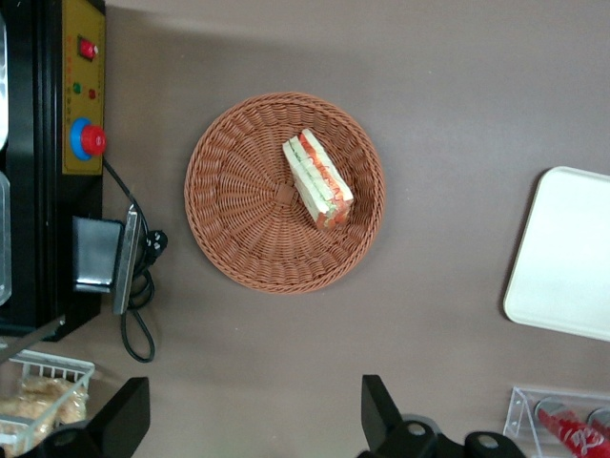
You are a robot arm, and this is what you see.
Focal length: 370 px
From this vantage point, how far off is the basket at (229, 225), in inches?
23.0in
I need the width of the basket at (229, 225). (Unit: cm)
29.3cm
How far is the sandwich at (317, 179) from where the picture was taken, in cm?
49.2cm
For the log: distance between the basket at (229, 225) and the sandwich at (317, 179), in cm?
17.5cm
